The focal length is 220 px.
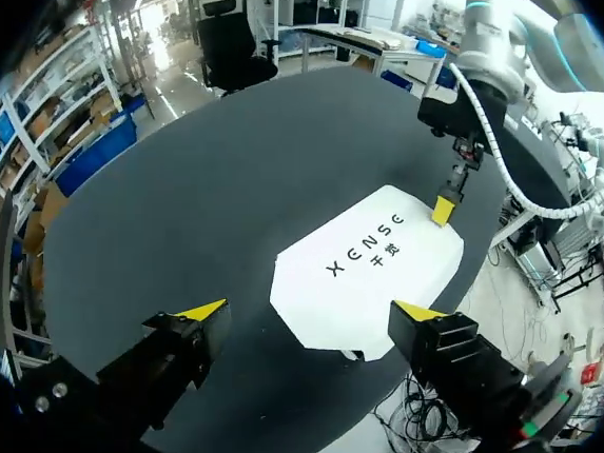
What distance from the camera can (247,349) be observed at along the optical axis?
0.23 metres

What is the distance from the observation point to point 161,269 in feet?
0.91

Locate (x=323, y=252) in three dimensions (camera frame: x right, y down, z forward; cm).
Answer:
(2.4, 3.0, 25.2)

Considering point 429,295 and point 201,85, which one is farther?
point 201,85

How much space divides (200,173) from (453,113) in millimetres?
404

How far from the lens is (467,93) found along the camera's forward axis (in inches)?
6.37

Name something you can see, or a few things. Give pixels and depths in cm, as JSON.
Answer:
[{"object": "box", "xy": [368, 274], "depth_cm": 22.5}]

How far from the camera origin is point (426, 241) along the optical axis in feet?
0.81

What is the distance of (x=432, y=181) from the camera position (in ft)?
1.24

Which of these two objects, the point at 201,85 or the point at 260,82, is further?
the point at 201,85

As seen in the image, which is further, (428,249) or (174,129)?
(174,129)

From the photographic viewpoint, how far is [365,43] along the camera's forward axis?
3.205 ft

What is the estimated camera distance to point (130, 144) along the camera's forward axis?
1.55m

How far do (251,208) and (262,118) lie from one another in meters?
0.25

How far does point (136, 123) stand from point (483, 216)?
280.1 centimetres

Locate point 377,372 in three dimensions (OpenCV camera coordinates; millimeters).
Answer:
(92, 180, 219)

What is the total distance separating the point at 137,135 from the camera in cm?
162.8

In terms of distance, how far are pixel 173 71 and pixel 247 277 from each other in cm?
395.1
